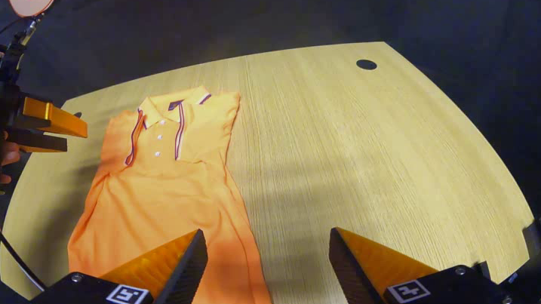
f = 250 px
How much distance separates the camera from point [149, 301]? Round it.
7 centimeters
What is the distance between the camera and point [264, 187]? Round it.
34 centimeters
Which one is closer up, point [112, 259] or point [420, 159]?
point [112, 259]
